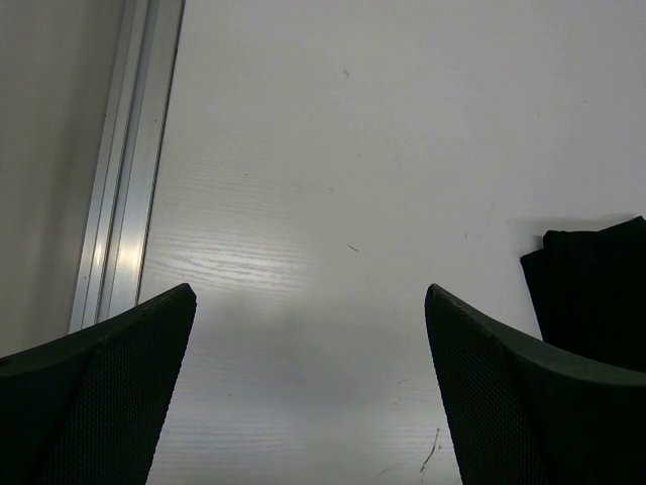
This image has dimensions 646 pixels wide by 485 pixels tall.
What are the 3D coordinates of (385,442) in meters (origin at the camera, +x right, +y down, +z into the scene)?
(0.054, 0.172, 0.346)

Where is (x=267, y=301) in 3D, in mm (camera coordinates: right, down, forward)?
(-47, 47, 339)

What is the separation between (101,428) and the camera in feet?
0.29

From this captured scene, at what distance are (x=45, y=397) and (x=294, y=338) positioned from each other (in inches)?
10.88

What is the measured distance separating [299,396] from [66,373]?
0.924ft

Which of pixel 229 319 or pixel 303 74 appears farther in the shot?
pixel 303 74

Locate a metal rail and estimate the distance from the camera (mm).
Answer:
(126, 172), 330 mm

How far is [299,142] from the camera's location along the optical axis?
0.36 m

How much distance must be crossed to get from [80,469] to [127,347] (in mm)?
27

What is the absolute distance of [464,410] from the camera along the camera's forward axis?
0.10 meters

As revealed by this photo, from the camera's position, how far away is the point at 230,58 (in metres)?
0.36

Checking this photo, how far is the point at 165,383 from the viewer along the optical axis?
12.2cm

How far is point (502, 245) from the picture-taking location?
39.3cm

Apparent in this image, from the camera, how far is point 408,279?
0.37m

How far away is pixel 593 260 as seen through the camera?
40.5 centimetres

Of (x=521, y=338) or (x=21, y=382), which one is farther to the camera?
(x=521, y=338)

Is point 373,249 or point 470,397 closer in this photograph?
point 470,397

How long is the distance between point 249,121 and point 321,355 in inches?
8.47
